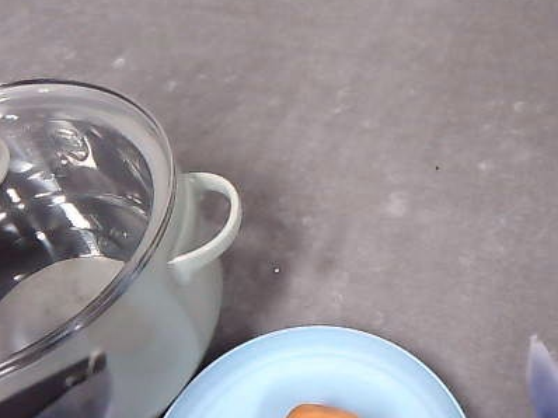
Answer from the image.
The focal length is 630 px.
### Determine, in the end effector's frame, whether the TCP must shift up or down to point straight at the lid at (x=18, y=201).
down

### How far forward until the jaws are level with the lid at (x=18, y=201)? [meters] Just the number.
0.325

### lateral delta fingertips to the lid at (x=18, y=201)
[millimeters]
219 left

